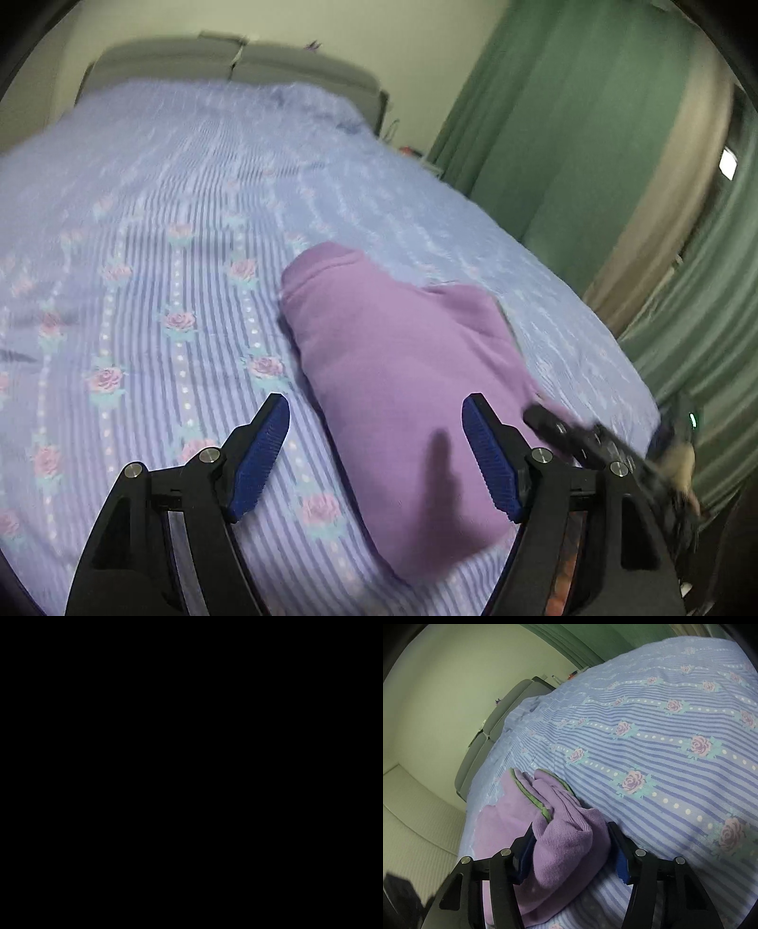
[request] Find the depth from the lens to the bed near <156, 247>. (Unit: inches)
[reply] 6.8
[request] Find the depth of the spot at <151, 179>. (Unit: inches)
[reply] 9.5
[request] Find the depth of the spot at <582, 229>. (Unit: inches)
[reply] 43.5
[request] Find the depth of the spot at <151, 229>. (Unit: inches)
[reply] 7.2
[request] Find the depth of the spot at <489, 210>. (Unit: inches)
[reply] 62.2
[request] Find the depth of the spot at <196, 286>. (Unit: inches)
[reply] 6.7
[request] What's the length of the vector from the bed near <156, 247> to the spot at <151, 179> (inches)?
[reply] 6.4
